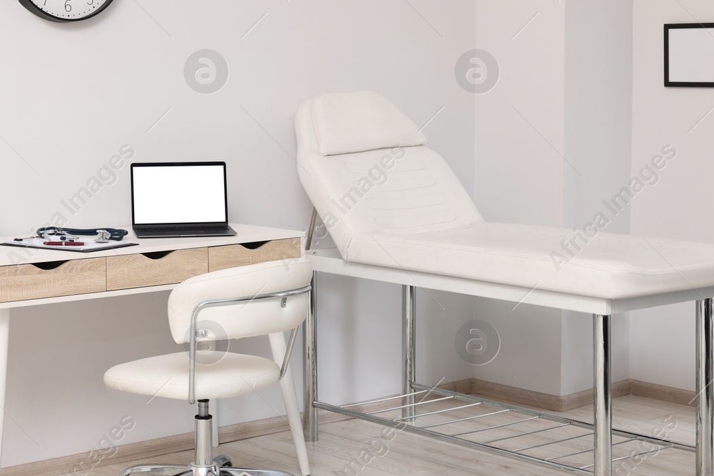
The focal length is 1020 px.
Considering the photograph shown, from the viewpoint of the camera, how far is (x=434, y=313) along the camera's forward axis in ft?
14.1

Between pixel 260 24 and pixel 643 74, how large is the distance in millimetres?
1624

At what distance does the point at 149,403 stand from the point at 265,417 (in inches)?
18.8

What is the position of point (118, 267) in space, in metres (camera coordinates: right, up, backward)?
(-0.66, -0.08, -2.82)

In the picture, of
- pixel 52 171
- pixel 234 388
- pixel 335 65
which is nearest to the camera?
pixel 234 388

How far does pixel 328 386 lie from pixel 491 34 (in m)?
1.60

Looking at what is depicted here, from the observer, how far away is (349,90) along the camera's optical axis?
12.9ft

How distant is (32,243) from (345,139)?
118 centimetres

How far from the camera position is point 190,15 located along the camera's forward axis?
11.4 ft

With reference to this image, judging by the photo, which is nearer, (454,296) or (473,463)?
(473,463)

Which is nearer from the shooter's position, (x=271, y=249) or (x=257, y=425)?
(x=271, y=249)

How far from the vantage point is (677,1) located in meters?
4.06

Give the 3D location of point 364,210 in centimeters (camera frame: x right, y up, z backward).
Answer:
(2, 9, -345)

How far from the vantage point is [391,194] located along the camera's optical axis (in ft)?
11.7

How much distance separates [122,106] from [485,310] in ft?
5.95

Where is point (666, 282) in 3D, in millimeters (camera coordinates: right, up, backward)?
(824, -117, -2742)

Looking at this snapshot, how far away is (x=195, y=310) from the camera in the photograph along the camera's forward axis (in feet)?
8.45

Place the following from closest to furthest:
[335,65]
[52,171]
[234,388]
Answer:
[234,388]
[52,171]
[335,65]

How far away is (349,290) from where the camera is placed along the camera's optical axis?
158 inches

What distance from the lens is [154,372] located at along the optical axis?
2.74 metres

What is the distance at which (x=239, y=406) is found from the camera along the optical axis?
3.71 m

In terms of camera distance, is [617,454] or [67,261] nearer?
[67,261]

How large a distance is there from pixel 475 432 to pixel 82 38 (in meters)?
1.85
